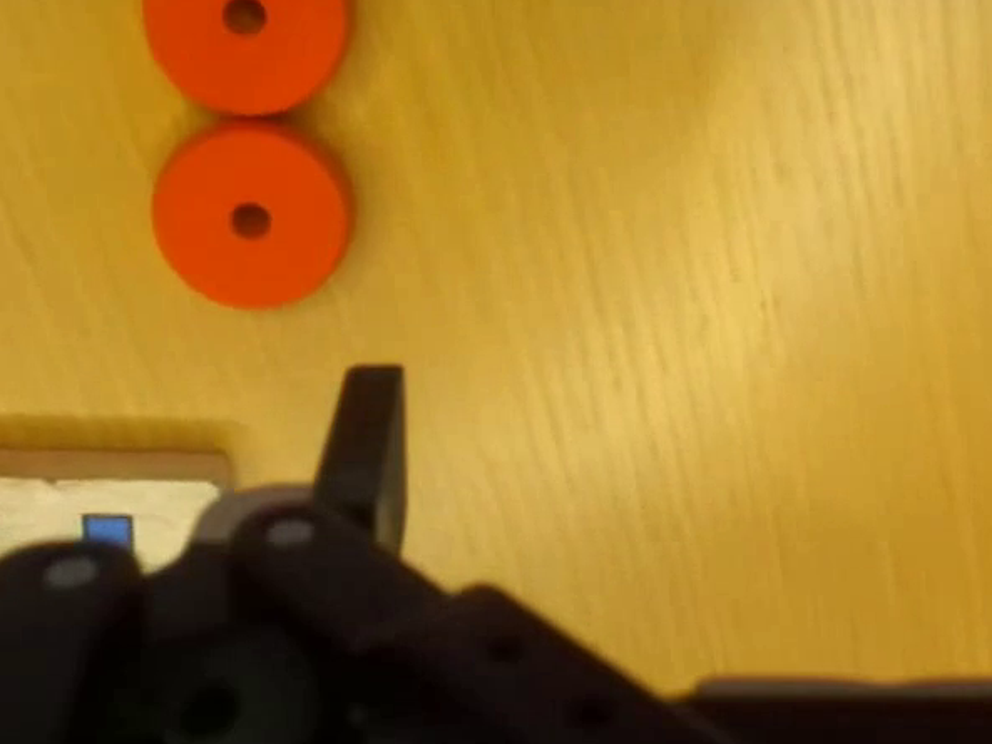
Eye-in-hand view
Q1. Quick one: is the red-orange disc at <253, 194> under 0.02 m wide?
A1. no

Q2. distance from camera to the red-orange disc at <253, 194> in m? Roughly is fine. Just the number.
A2. 0.23

